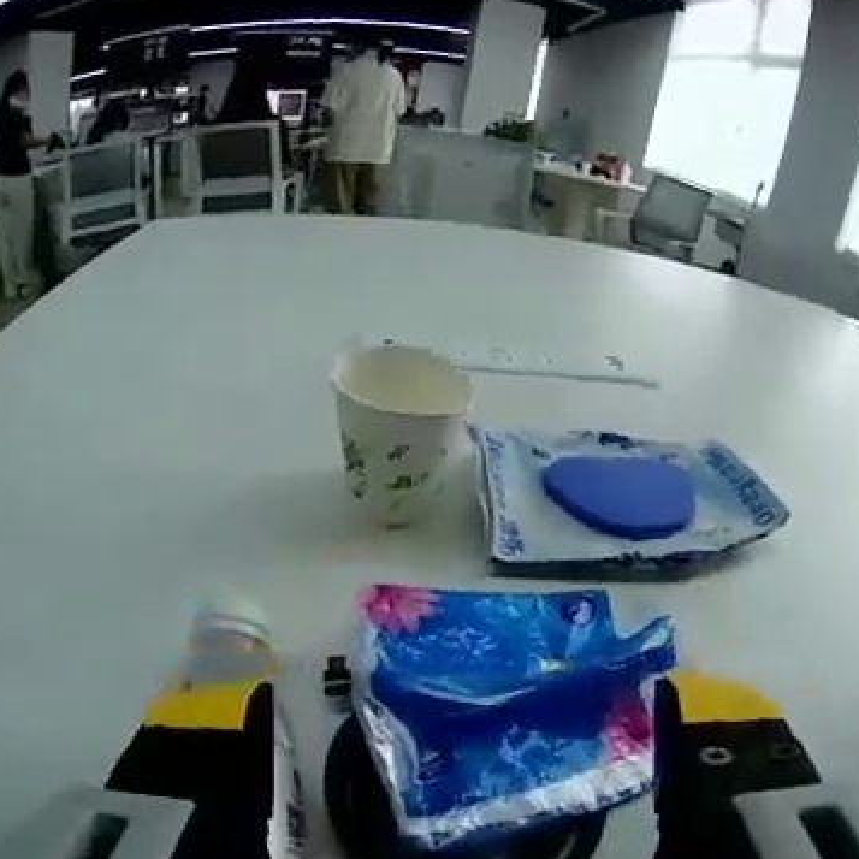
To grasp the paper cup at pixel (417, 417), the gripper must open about 6.0 cm.
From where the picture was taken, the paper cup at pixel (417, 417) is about 22.9 cm away.
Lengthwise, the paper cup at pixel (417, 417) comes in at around 9.8 cm.
